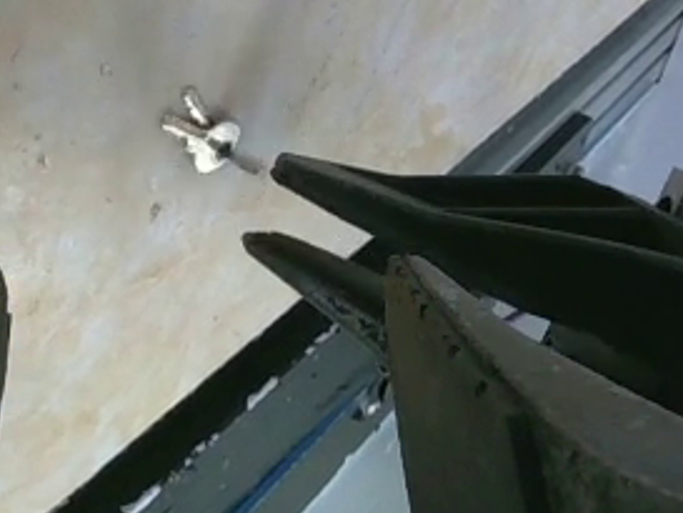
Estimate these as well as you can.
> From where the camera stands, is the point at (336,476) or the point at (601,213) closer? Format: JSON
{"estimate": "point at (601,213)"}
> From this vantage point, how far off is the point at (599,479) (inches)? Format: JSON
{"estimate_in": 3.0}
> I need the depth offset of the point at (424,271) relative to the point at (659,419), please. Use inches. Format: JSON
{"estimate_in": 1.7}
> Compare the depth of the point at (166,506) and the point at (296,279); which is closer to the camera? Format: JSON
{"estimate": "point at (296,279)"}
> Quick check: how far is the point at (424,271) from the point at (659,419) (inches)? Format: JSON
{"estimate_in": 1.9}
